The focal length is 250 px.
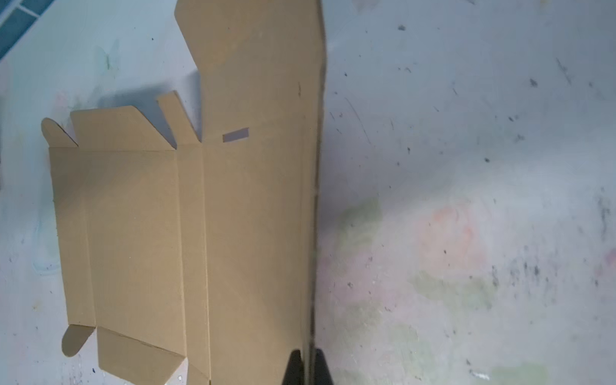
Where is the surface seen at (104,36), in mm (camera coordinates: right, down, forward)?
(-238, -168, 311)

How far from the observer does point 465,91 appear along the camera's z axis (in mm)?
182

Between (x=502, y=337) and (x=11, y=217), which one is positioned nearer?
(x=502, y=337)

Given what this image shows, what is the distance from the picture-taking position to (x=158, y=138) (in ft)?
0.823

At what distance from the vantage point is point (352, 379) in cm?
19.2

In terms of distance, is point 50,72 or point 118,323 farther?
point 50,72

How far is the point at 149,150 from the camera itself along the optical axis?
0.844ft

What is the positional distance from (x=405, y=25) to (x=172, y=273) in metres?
0.288

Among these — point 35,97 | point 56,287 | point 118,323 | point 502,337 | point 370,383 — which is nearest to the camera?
point 502,337

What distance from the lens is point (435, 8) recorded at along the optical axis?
0.193 metres

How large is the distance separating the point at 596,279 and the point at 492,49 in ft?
0.486

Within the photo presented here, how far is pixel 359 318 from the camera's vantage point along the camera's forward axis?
194 millimetres

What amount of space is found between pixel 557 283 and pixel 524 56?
136mm

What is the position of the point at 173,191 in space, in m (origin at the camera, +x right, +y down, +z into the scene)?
(-0.133, 0.001, 0.252)

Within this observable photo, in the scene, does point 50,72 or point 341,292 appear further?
point 50,72

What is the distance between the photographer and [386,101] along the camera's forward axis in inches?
7.82

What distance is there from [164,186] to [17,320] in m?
0.347

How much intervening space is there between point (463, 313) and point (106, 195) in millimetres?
348

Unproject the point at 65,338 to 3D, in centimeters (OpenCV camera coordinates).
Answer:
(-28.5, 16.0, 28.1)

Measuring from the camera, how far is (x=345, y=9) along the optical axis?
214 millimetres

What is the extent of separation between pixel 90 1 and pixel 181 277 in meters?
0.329

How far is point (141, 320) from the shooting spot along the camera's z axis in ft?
0.860

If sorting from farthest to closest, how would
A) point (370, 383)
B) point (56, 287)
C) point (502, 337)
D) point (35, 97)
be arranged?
1. point (35, 97)
2. point (56, 287)
3. point (370, 383)
4. point (502, 337)
